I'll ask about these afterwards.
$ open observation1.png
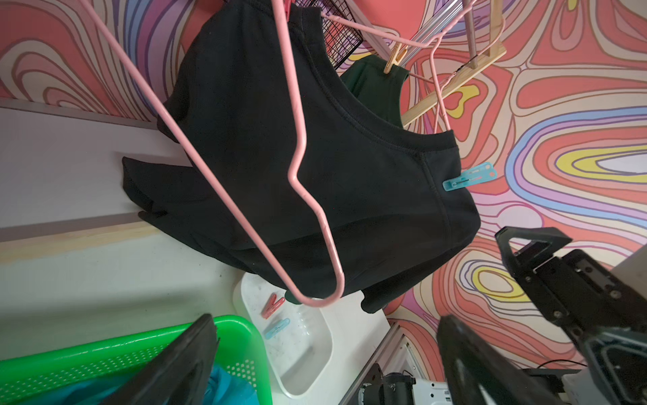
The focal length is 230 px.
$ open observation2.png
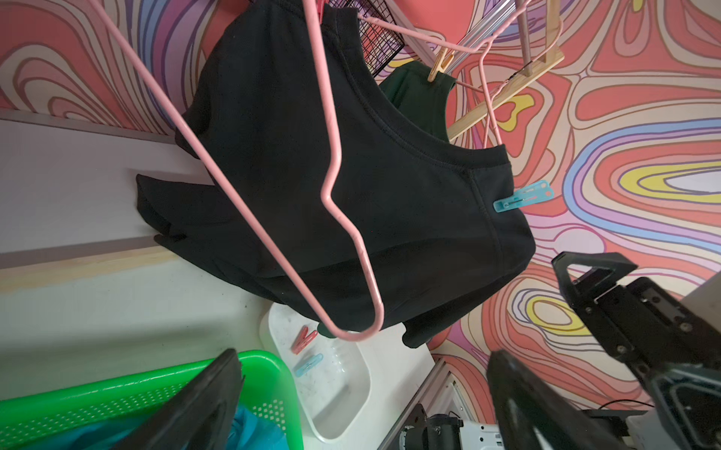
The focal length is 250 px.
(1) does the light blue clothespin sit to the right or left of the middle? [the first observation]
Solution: right
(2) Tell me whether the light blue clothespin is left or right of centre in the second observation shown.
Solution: right
